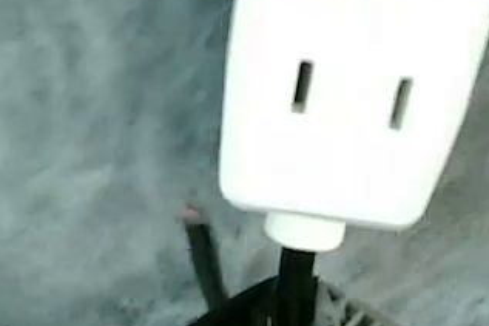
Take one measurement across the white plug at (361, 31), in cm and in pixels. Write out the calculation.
True size ≈ 3.2 cm
Endpoints: (233, 12), (483, 50)
Size in the image = sqrt((483 - 233)^2 + (50 - 12)^2) = 253 px
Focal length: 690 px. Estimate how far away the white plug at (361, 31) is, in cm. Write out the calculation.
Distance = focal length * true size / size in the image = 690 * 3.2 / 253 = 8.7 cm
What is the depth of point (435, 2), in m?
0.09
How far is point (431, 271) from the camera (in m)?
0.14
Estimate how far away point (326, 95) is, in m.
0.09
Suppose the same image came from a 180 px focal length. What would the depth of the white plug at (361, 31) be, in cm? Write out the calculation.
Distance = focal length * true size / size in the image = 180 * 3.2 / 253 = 2.3 cm
